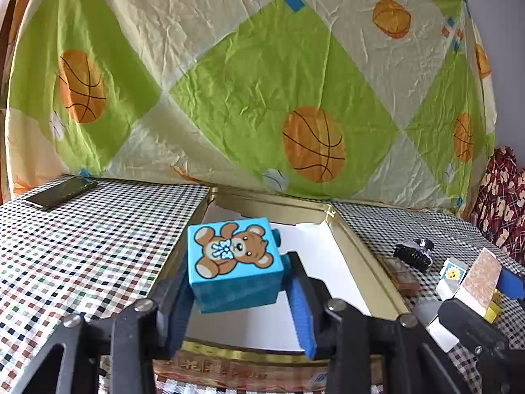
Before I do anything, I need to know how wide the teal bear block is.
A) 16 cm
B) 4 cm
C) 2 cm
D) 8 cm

B

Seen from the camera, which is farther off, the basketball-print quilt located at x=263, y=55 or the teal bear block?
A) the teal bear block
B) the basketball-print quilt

B

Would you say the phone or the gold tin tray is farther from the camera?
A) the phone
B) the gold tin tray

A

